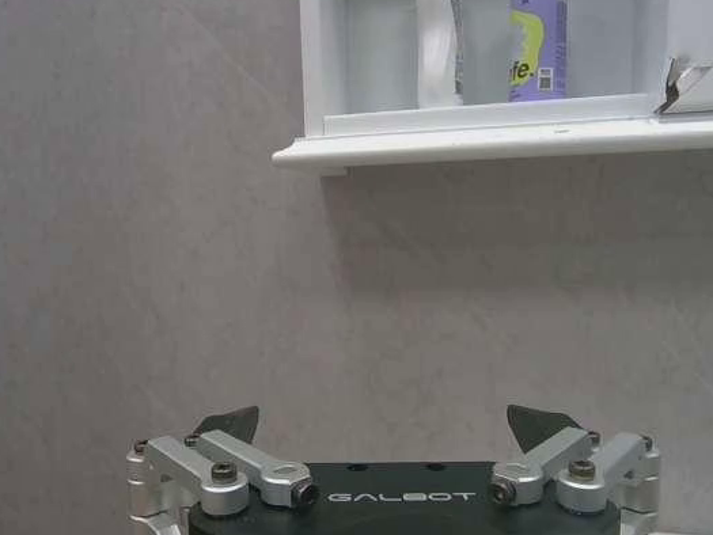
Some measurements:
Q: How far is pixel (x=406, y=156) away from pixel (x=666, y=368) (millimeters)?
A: My estimate is 320 mm.
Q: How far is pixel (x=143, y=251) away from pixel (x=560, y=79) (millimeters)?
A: My estimate is 471 mm.
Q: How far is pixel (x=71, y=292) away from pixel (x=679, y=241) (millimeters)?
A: My estimate is 667 mm.
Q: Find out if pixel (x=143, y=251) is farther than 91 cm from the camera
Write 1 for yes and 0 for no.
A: 0
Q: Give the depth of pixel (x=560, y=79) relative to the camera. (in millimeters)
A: About 428 mm from the camera.
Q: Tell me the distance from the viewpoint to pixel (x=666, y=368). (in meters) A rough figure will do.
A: Somewhere near 0.49 m.
